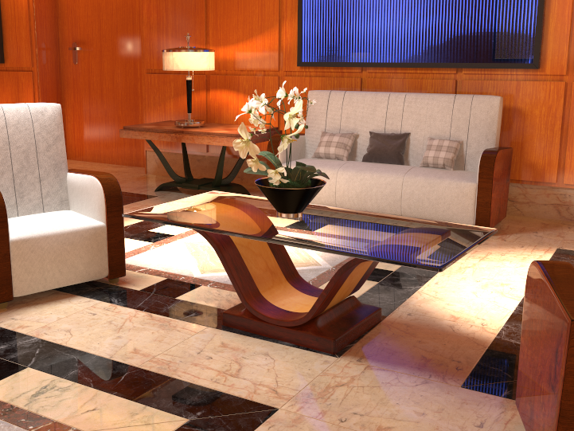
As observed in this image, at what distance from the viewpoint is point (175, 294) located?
369 cm

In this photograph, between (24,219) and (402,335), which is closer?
(402,335)

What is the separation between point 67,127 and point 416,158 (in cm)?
456

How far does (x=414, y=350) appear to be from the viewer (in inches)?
120

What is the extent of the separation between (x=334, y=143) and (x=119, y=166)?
10.2 ft

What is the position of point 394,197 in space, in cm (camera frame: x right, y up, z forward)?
(79, 13, 522)

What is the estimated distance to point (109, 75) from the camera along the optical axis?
777 cm

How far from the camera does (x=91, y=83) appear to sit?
7.93 m

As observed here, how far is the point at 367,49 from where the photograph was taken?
5.84 m

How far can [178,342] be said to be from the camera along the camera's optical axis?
3077 mm

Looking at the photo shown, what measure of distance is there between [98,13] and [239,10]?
2.12 metres

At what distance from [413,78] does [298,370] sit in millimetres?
3566

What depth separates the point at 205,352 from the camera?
298cm

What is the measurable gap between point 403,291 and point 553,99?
237 centimetres

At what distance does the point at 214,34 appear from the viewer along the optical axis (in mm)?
6582

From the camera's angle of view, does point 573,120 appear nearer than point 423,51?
Yes

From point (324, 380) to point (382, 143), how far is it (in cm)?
312

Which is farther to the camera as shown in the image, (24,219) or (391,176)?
(391,176)

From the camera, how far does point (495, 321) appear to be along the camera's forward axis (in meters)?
3.39

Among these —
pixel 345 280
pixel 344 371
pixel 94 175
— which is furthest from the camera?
pixel 94 175

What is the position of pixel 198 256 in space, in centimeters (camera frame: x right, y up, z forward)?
(-55, -25, 439)

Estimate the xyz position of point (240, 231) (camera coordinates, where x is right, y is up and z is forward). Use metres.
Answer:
(-0.20, -0.07, 3.01)

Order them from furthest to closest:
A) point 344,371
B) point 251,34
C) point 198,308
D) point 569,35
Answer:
1. point 251,34
2. point 569,35
3. point 198,308
4. point 344,371
